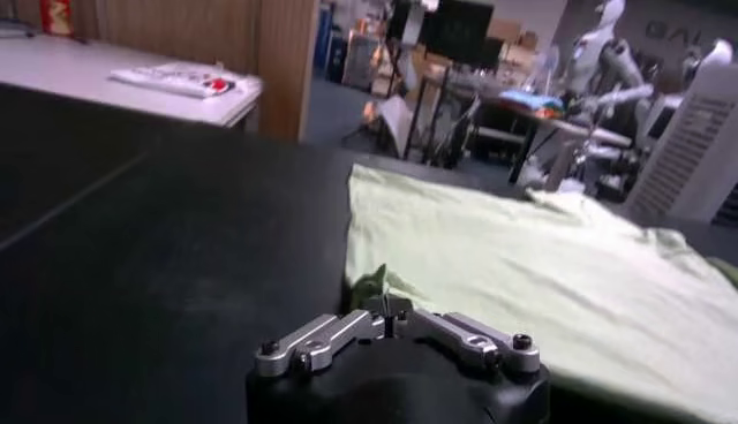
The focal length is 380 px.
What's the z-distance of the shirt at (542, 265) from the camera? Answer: Approx. 45.6 centimetres.
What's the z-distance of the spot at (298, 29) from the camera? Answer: Approx. 104.3 centimetres.
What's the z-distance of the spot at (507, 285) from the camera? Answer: Approx. 39.5 centimetres.
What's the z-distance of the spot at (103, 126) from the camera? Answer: Approx. 55.3 centimetres.
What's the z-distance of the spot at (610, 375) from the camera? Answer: Approx. 29.6 centimetres.
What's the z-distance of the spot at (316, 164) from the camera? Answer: Approx. 60.2 centimetres.
